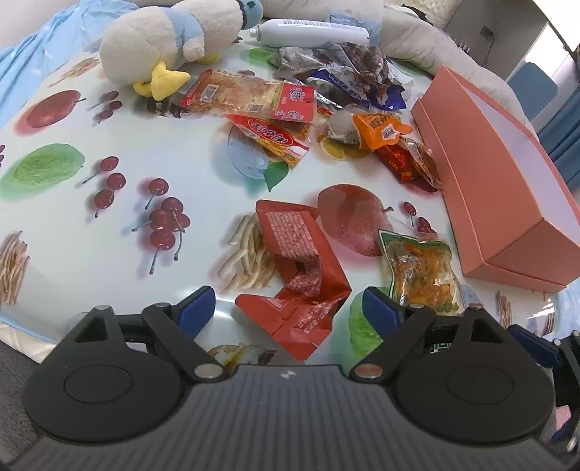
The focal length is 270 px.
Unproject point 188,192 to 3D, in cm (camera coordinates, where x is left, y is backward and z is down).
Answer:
(8.4, -21.4, -2.9)

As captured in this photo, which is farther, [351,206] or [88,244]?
[351,206]

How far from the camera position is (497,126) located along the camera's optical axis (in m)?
0.419

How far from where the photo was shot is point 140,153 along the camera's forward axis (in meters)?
0.224

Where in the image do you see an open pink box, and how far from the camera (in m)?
(508, 202), 0.213 m

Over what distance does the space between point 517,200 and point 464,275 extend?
0.105 m

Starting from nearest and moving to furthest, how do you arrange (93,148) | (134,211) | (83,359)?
(83,359), (134,211), (93,148)

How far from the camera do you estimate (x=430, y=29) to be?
0.554 metres

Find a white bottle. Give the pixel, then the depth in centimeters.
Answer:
[311, 32], 40.1 centimeters

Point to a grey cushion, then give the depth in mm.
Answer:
(416,39), 553 mm

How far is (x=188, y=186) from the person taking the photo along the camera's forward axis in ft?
0.717

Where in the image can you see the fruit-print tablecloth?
(108, 202)

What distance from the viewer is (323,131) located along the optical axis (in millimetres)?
319

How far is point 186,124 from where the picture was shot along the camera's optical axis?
26.3 centimetres

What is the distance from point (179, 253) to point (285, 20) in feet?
1.471

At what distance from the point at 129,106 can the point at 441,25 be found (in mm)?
2109

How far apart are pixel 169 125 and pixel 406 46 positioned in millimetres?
660

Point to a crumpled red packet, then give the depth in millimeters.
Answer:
(297, 268), 172 millimeters

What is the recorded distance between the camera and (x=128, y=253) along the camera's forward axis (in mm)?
167

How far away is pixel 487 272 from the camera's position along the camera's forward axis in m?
0.247

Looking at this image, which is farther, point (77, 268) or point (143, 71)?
point (143, 71)

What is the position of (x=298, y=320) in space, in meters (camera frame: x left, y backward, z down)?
(-0.005, -0.145, 0.052)
